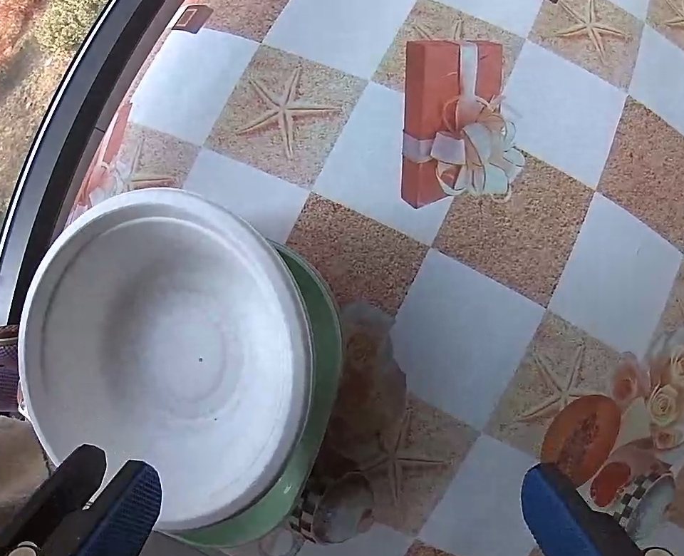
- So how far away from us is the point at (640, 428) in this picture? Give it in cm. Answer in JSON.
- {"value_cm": 21.5}
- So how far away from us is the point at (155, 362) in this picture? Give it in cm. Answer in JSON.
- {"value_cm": 20.8}
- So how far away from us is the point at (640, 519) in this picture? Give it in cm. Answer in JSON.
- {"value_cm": 20.9}
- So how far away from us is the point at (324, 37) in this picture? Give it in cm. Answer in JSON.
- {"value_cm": 25.0}
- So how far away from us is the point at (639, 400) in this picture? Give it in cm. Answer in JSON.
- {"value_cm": 21.6}
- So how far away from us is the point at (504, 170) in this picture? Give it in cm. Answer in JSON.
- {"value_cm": 23.4}
